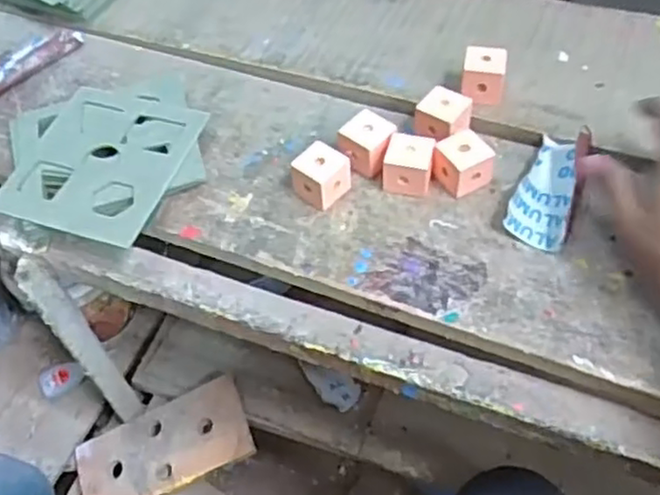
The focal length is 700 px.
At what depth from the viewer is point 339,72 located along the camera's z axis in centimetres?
59.3

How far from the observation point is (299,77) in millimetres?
592

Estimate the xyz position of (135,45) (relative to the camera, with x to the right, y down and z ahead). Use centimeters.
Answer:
(-17.8, -18.5, 63.9)

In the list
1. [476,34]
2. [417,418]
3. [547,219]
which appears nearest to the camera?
[547,219]

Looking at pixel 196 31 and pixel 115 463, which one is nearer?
pixel 196 31

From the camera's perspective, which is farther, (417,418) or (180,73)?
(417,418)

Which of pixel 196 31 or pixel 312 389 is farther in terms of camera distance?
pixel 312 389

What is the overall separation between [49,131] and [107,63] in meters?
0.107

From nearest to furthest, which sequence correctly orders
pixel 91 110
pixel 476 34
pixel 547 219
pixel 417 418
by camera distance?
pixel 547 219 < pixel 91 110 < pixel 476 34 < pixel 417 418

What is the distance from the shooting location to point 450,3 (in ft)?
2.144

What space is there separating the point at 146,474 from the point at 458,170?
0.468 meters

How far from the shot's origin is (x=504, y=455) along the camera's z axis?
2.288ft

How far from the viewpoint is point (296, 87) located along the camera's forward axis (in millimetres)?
591

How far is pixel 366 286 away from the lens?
472 millimetres

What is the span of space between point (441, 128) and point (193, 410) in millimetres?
416

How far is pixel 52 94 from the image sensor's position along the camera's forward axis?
60.9 centimetres

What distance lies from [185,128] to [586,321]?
0.325 meters

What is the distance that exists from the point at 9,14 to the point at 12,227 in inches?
10.51

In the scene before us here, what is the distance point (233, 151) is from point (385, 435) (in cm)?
34.0

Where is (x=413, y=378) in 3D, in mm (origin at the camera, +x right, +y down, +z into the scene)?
(54, 85, 460)

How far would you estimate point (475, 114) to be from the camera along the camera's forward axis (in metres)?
0.550

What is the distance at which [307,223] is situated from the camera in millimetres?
506

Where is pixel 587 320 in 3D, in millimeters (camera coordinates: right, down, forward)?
(161, 46, 446)
